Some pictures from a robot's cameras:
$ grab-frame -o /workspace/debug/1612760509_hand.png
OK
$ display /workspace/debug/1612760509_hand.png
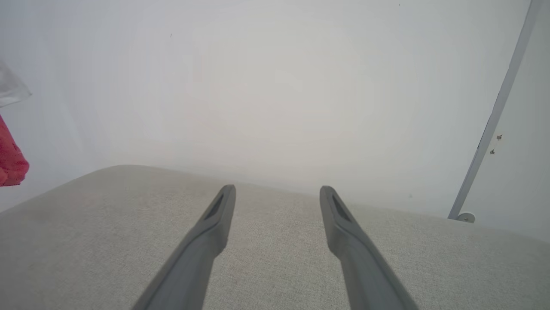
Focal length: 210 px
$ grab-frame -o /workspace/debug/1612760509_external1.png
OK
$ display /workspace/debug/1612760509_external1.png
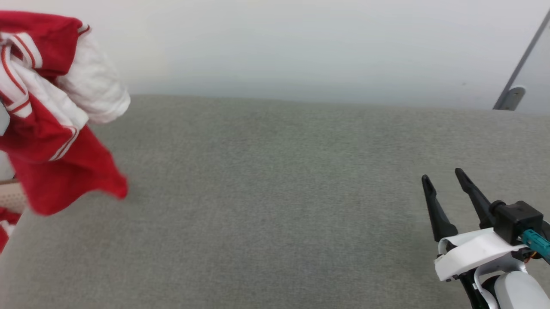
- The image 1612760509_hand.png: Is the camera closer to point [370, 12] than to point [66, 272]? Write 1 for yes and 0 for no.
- 0
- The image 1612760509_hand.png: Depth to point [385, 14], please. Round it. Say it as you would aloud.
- Forty-two centimetres.
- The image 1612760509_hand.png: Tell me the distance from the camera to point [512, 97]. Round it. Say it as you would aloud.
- Forty-five centimetres.
